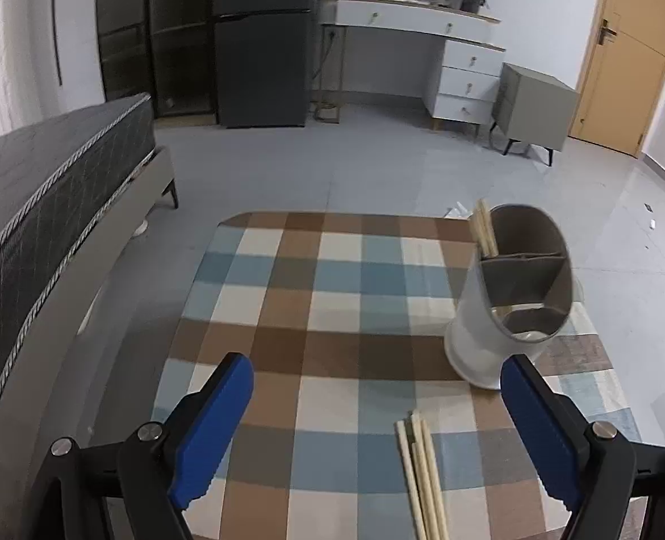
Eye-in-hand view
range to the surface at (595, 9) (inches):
53.1
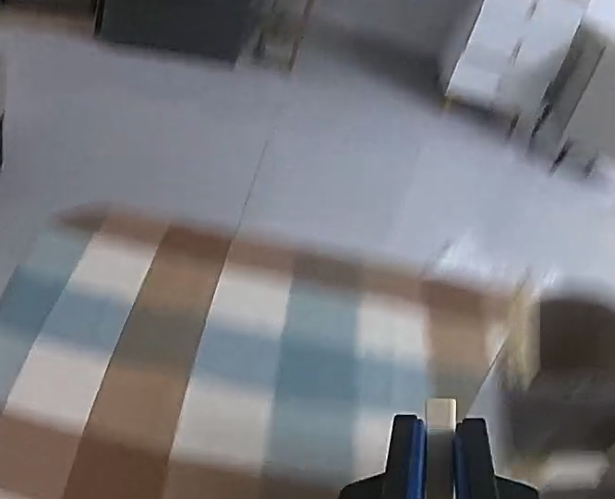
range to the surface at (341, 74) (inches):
75.8
